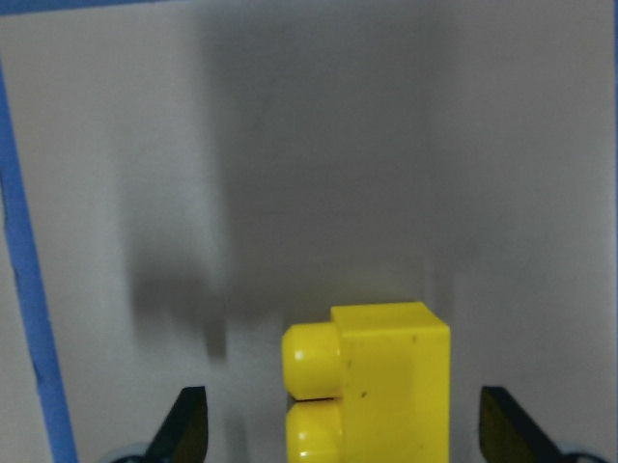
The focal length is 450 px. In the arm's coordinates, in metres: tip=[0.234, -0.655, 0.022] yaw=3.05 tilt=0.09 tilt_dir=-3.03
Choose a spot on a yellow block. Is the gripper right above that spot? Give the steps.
Yellow block: pixel (386, 385)
Going straight down, the gripper lands at: (346, 393)
Offset right in the image: about 0.012 m
Offset up in the image: about 0.006 m
Image right, in the arm's axes = (cos(yaw), sin(yaw)) = (cos(3.05), sin(3.05)) = (-0.996, 0.091)
Image up, in the arm's axes = (-sin(yaw), cos(yaw)) = (-0.091, -0.996)
Move = offset right * image right + offset up * image up = 0.012 * (-0.996, 0.091) + 0.006 * (-0.091, -0.996) = (-0.012, -0.005) m
Goal = tip + move = (0.234, -0.655) + (-0.012, -0.005) = (0.222, -0.660) m
Length of the move = sqrt((-0.012)^2 + (-0.005)^2) = 0.013 m
Lined up (within 0.02 m)? 0.013 < 0.02, so yes
